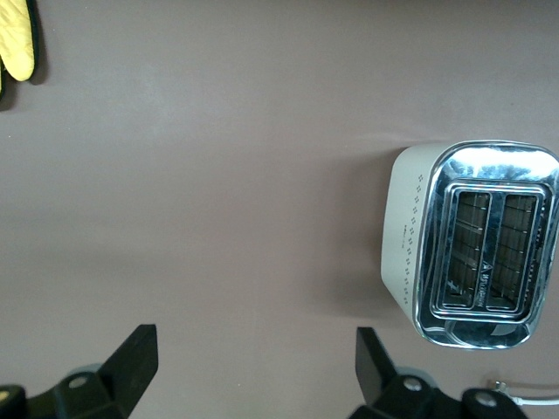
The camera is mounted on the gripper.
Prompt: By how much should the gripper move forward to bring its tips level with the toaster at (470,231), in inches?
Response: 9.5 inches

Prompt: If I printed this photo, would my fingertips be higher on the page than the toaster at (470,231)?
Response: no

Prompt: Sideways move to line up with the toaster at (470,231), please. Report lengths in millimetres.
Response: 241 millimetres right

